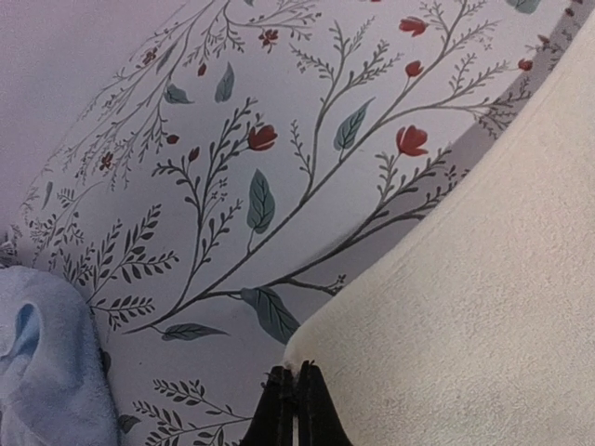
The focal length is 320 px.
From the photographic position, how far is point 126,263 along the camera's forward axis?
0.172 meters

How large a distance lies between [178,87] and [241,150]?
0.261 feet

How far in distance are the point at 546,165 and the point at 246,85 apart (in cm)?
16.0

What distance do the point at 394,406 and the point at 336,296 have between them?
0.050 metres

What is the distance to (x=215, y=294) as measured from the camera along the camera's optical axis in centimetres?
14.7

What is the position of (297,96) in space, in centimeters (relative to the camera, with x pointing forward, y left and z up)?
(15.7, -0.2, 6.4)

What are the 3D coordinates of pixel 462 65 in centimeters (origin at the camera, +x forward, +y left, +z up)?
(13.1, -8.4, 7.7)

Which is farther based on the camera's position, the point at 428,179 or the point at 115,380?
the point at 115,380

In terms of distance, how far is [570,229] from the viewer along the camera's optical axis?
9.5cm

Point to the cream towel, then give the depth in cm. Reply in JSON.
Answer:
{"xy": [465, 308], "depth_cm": 10.3}

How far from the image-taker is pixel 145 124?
0.194 meters

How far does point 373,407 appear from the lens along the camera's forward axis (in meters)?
0.103

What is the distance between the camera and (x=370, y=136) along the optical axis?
139 mm

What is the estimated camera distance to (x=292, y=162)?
149mm

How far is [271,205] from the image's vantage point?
147mm

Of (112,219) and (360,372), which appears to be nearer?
(360,372)

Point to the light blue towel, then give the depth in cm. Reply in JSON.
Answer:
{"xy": [46, 373], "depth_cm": 14.3}

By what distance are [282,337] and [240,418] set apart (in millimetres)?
47

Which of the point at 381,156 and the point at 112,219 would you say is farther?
the point at 112,219
